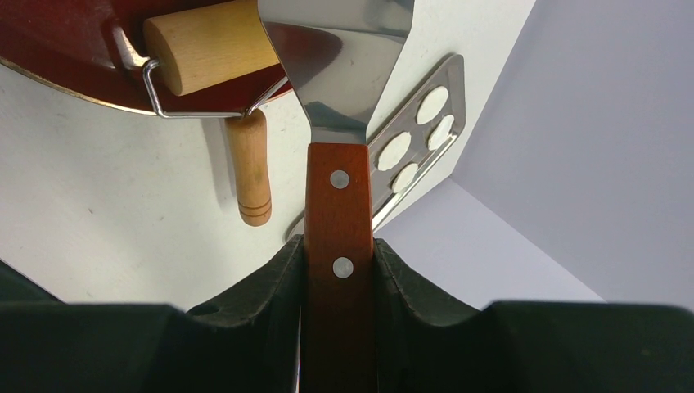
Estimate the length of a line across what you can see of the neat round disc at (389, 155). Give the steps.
True size ≈ 7.1 cm
Endpoints: (377, 168), (410, 135)
Size in pixels = √((410 - 377)² + (168 - 135)²) = 47 px
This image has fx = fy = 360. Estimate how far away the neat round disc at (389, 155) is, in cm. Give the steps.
Distance = focal length · true size / size in pixels = 360 · 7.1 / 47 = 54.4 cm
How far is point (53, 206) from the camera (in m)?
0.227
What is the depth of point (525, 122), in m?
0.686
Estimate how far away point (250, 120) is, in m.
0.245
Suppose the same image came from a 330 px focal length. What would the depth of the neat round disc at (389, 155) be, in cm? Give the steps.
Distance = focal length · true size / size in pixels = 330 · 7.1 / 47 = 49.9 cm
